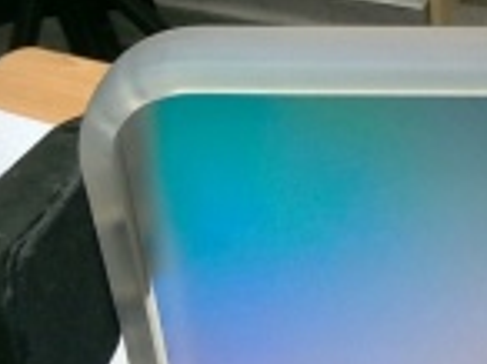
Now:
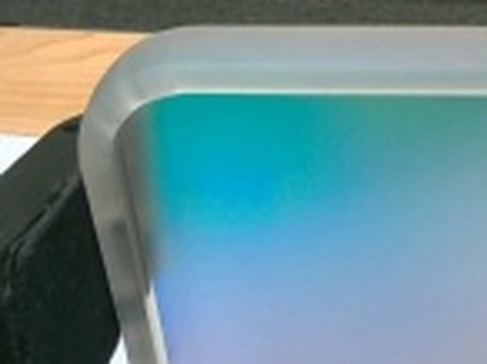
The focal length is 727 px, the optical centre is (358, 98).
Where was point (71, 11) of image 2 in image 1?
hidden
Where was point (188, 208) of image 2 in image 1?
moved
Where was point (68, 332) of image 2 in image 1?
on the gripper
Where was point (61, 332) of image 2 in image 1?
on the gripper
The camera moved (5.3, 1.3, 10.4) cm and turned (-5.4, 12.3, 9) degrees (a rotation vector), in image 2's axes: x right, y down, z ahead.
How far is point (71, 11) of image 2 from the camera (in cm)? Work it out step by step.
Same point in image 1: hidden, so can't triangulate
Depth: about 147.3 cm
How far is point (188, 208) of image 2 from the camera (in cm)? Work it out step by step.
Same point in image 1: it moved, so can't triangulate
Depth: about 7.0 cm
